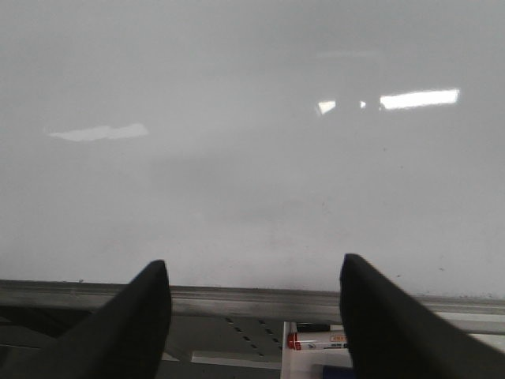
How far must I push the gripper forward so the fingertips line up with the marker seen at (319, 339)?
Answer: About 186 millimetres.
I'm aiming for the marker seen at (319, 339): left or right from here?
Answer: Right.
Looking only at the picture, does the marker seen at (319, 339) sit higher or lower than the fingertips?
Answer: Lower.
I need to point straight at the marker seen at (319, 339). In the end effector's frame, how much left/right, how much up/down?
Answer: Right by 62 millimetres, down by 193 millimetres.
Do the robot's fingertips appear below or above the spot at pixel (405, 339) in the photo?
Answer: Above.
